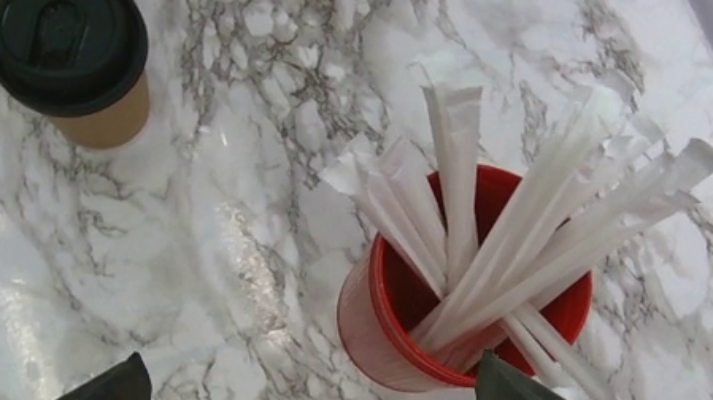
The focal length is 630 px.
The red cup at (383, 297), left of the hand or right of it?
Right.

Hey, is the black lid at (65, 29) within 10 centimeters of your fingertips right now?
No.

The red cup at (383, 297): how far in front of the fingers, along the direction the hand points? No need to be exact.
~10 centimeters.

